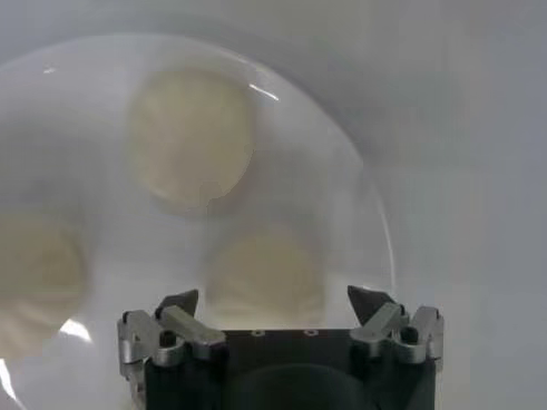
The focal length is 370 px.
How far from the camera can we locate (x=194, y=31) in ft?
0.81

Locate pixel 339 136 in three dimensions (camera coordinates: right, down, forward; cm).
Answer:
(4.3, -4.5, 24.3)

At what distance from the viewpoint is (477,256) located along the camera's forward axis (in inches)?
11.66

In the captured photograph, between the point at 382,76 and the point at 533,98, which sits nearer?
the point at 382,76

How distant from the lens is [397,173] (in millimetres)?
280

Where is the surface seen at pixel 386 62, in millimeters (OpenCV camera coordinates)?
(84, -106, 279)

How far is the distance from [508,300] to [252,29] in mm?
291

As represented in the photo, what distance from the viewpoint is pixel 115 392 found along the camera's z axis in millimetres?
229

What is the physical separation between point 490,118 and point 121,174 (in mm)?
282

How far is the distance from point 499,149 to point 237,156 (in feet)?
0.70

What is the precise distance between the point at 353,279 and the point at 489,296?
126mm

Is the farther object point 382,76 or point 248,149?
point 382,76

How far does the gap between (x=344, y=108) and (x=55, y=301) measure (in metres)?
0.23

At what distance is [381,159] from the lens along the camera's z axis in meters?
0.28

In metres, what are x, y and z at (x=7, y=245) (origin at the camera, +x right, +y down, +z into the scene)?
(-0.157, 0.024, 0.208)

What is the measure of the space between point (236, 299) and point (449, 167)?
0.19 m

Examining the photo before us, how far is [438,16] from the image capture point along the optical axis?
11.40 inches

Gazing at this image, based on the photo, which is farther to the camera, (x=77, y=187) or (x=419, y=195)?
(x=419, y=195)

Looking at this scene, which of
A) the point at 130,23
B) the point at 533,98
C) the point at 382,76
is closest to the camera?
the point at 130,23

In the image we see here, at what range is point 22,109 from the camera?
0.657ft

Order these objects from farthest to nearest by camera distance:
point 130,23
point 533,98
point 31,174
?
point 533,98, point 130,23, point 31,174

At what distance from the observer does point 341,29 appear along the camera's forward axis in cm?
27.1

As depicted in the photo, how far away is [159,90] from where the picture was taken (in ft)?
0.73
